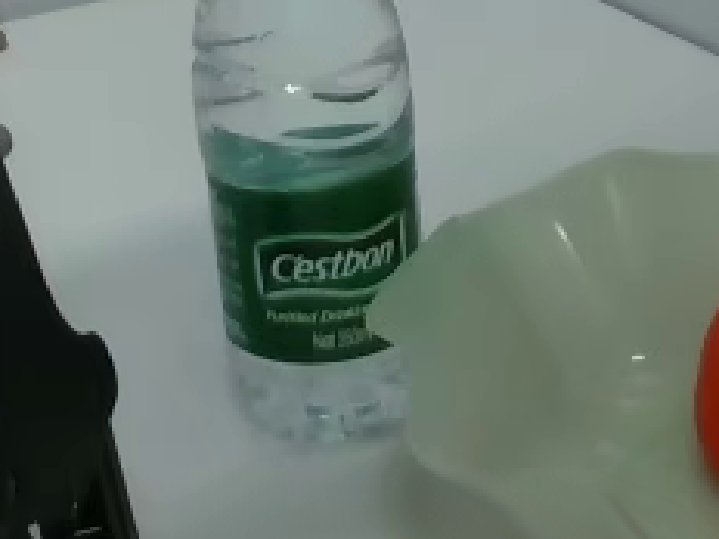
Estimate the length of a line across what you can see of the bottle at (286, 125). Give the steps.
Actual size: about 5.7 cm
Edges: (202, 136), (411, 110)
Size in the image = sqrt((411 - 202)^2 + (136 - 110)^2) = 211 px
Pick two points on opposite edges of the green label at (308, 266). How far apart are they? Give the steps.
Actual size: about 5.3 cm
Edges: (220, 278), (407, 254)
Size in the image = sqrt((407 - 220)^2 + (278 - 254)^2) = 189 px
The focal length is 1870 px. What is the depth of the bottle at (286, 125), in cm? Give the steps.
Depth = focal length * actual size / size in the image = 1870 * 5.7 / 211 = 50.5 cm
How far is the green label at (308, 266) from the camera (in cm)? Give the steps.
Depth = focal length * actual size / size in the image = 1870 * 5.3 / 189 = 52.4 cm
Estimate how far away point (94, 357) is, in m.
0.416
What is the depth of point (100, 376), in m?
0.417
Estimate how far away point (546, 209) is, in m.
0.553
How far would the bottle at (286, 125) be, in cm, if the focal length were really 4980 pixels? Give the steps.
Depth = focal length * actual size / size in the image = 4980 * 5.7 / 211 = 134.5 cm
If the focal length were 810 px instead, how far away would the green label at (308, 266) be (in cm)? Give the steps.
Depth = focal length * actual size / size in the image = 810 * 5.3 / 189 = 22.7 cm
